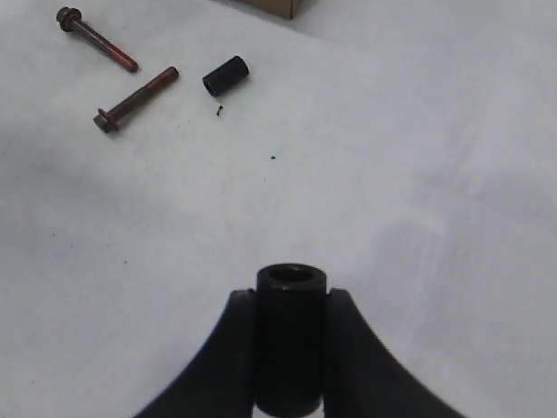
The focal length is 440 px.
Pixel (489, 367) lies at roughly 30.8 centimetres from the camera.
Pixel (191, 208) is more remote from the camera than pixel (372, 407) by 25.3 centimetres.
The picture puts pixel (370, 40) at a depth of 35.6 centimetres.
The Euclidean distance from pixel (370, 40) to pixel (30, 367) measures 33.9 centimetres.
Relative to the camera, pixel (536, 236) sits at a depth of 32.8 centimetres.
